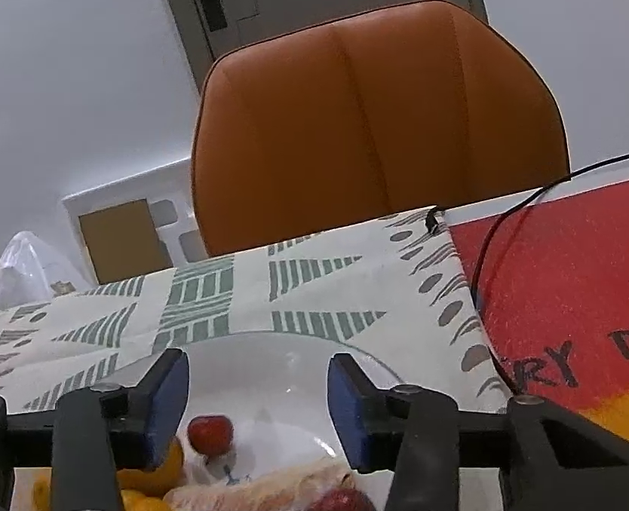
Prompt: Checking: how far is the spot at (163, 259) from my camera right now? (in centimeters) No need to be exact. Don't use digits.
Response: One hundred seventy-six centimetres.

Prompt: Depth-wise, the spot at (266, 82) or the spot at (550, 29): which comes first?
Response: The spot at (266, 82).

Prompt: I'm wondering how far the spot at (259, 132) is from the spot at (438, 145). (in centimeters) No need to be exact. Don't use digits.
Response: Twenty-four centimetres.

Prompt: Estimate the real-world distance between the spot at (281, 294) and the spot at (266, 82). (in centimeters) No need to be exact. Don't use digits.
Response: Thirty-eight centimetres.

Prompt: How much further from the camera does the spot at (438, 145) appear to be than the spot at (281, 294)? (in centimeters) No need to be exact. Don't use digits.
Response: Thirty-two centimetres.

